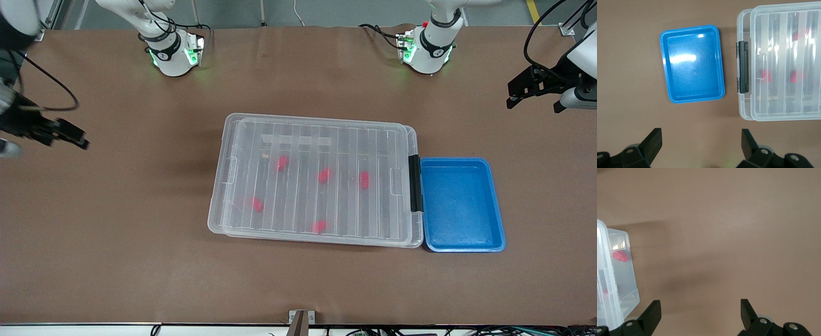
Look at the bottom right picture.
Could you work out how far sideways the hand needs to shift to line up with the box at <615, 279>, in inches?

left: 10.7

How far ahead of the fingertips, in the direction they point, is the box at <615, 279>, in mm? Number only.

238

